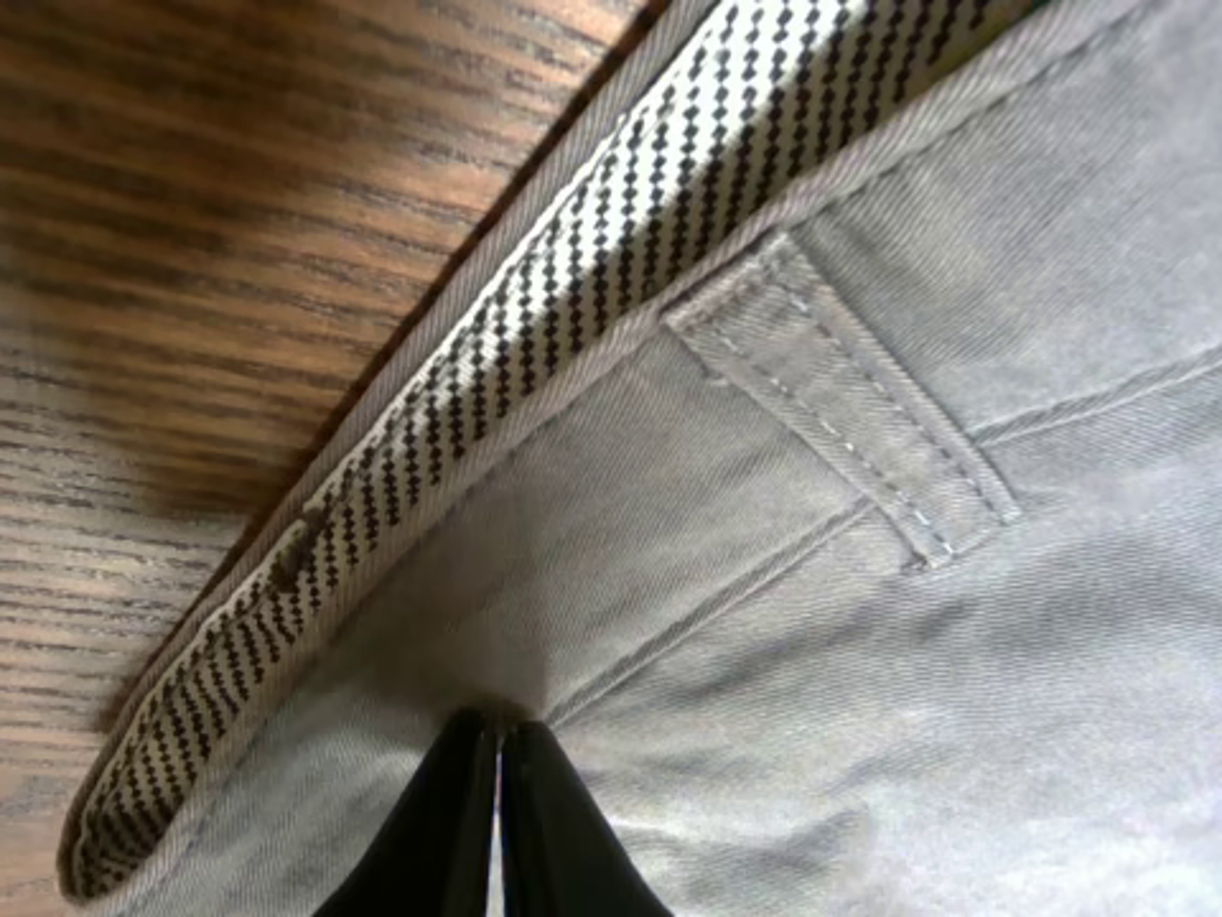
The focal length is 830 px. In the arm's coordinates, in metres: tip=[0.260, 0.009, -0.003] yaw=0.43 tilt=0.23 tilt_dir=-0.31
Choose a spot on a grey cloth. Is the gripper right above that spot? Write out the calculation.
Grey cloth: pixel (871, 561)
Spot straight below the gripper: (496, 747)
Offset right in the image: about 0.040 m
Offset up in the image: about 0.023 m
Image right, in the arm's axes = (cos(yaw), sin(yaw)) = (cos(0.43), sin(0.43)) = (0.909, 0.417)
Image up, in the arm's axes = (-sin(yaw), cos(yaw)) = (-0.417, 0.909)
Move = offset right * image right + offset up * image up = 0.040 * (0.909, 0.417) + 0.023 * (-0.417, 0.909) = (0.027, 0.038) m
Goal = tip + move = (0.260, 0.009) + (0.027, 0.038) = (0.287, 0.047) m
Length of the move = sqrt(0.027^2 + 0.038^2) = 0.047 m
Lined up (within 0.02 m)? 0.047 >= 0.02, so no
